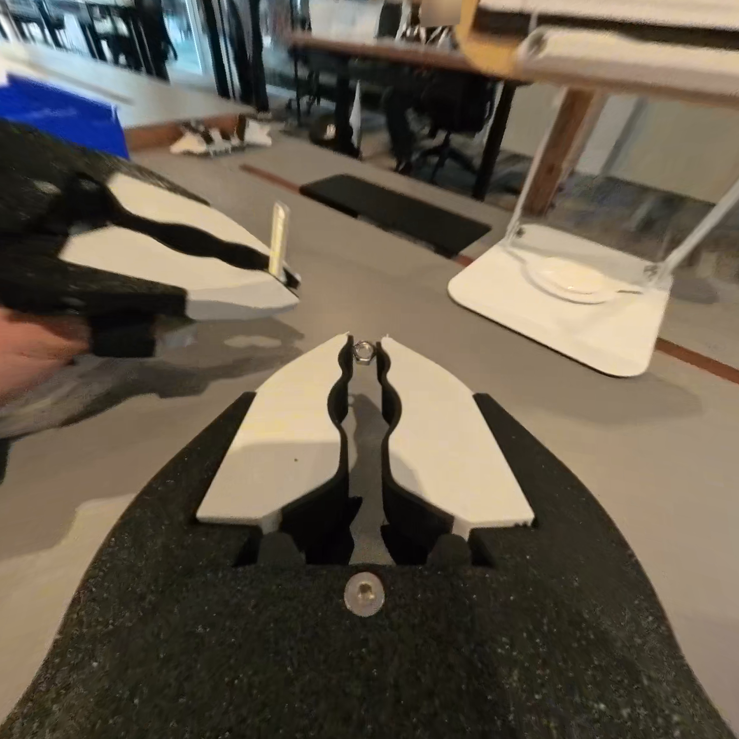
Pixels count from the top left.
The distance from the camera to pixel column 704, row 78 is 19 cm.
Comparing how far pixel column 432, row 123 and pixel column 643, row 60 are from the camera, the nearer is pixel column 643, row 60.
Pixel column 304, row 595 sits 5 cm from the camera.
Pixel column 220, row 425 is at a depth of 8 cm.
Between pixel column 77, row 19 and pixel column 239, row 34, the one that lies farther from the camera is pixel column 77, row 19.
